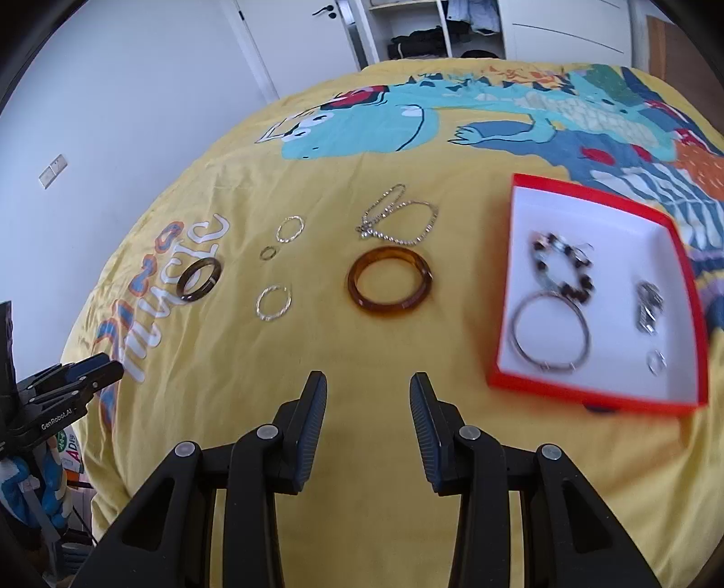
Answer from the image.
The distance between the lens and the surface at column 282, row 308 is 26 cm.
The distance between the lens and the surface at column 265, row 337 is 25 cm.
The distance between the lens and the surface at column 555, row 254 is 21 cm.
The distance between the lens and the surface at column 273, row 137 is 59 cm.
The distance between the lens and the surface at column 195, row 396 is 23 cm.
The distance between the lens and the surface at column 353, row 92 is 66 cm.
